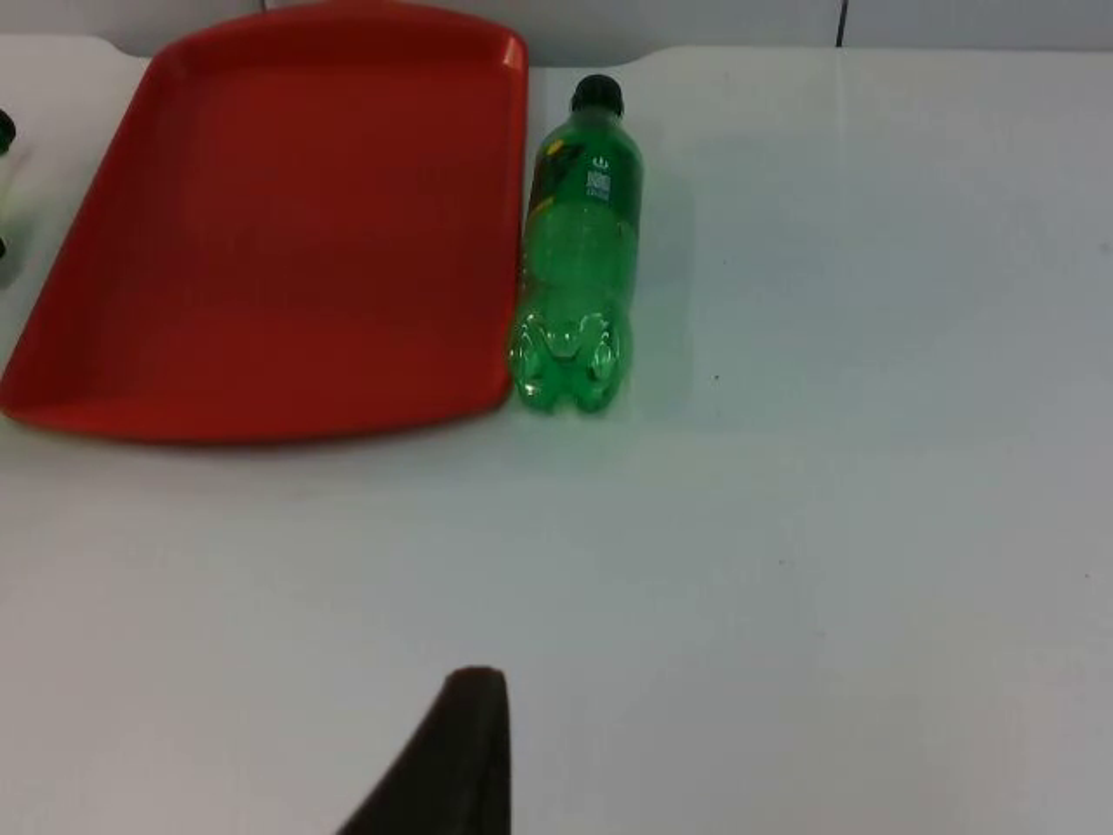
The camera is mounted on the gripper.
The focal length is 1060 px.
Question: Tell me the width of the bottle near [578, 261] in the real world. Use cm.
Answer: 6 cm

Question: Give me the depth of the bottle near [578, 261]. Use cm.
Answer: 51 cm

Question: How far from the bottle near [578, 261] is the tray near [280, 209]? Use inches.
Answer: 9 in

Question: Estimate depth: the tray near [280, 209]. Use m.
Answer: 0.63 m

